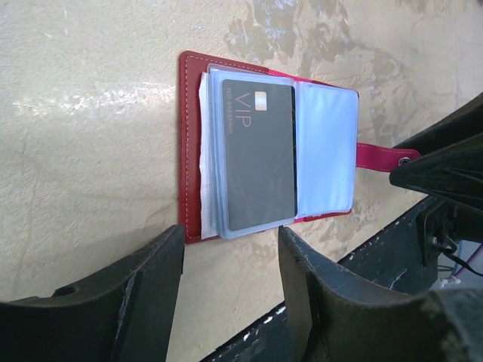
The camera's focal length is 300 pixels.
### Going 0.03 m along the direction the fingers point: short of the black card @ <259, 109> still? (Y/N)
Y

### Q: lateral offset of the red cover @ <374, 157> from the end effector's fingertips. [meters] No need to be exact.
right 0.11 m

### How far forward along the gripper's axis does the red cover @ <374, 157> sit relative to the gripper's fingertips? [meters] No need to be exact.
0.09 m

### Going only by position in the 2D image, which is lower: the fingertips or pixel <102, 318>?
pixel <102, 318>

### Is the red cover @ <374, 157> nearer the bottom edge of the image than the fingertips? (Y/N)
N

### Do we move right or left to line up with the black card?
right

